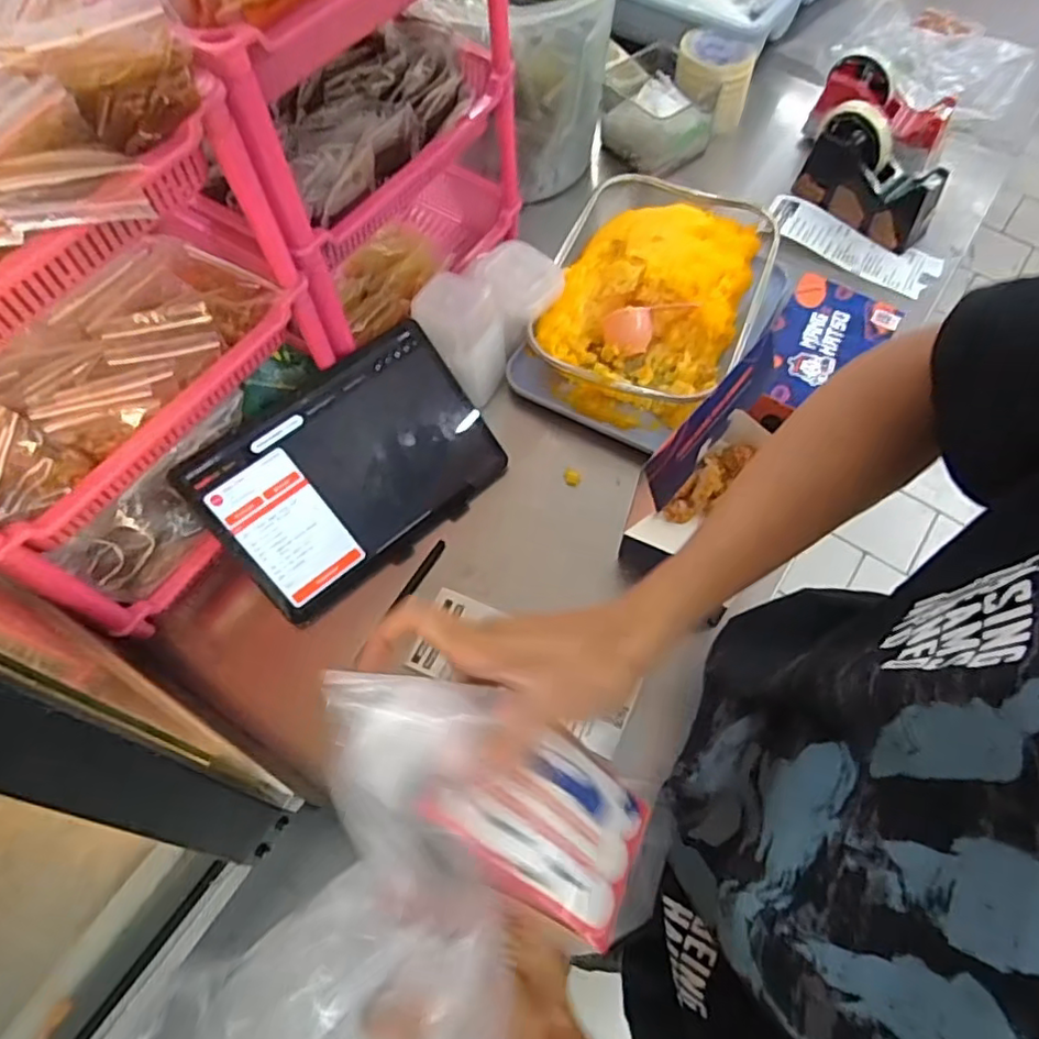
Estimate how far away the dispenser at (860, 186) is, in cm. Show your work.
Opposite edges: (811, 137), (934, 210)
Physical size ≈ 16.8 cm
Apparent size = √((934 - 811)² + (210 - 137)²) = 143 px
Focal length ≈ 680 px
Distance from the camera = focal length · physical size / apparent size = 680 · 16.8 / 143 = 79.9 cm
